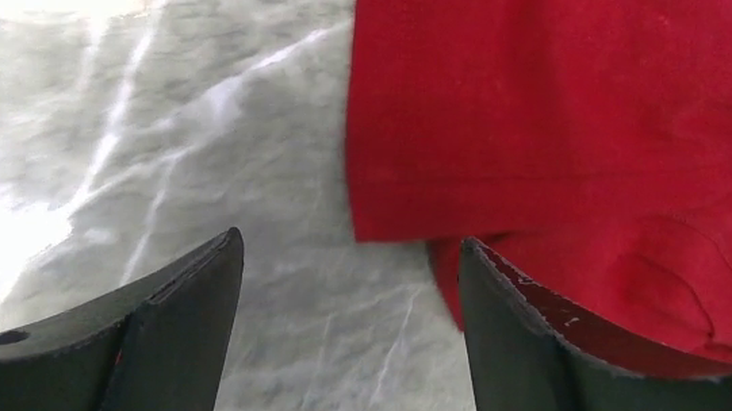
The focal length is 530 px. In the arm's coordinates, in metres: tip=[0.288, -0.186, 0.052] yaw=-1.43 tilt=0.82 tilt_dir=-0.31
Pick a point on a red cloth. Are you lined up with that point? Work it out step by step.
Red cloth: at (578, 66)
Going straight down, the gripper lands at: (305, 217)
Gap right in the image ~ 0.086 m
Gap up in the image ~ 0.052 m
Image right, in the arm's axes = (cos(yaw), sin(yaw)) = (cos(-1.43), sin(-1.43)) = (0.140, -0.990)
Image up, in the arm's axes = (-sin(yaw), cos(yaw)) = (0.990, 0.140)
Move = gap right * image right + gap up * image up = 0.086 * (0.140, -0.990) + 0.052 * (0.990, 0.140) = (0.064, -0.078) m
Goal = tip + move = (0.288, -0.186) + (0.064, -0.078) = (0.352, -0.264) m
Distance to move = sqrt(0.064**2 + (-0.078)**2) = 0.101 m
Lined up (within 0.02 m)? 0.101 >= 0.02, so no
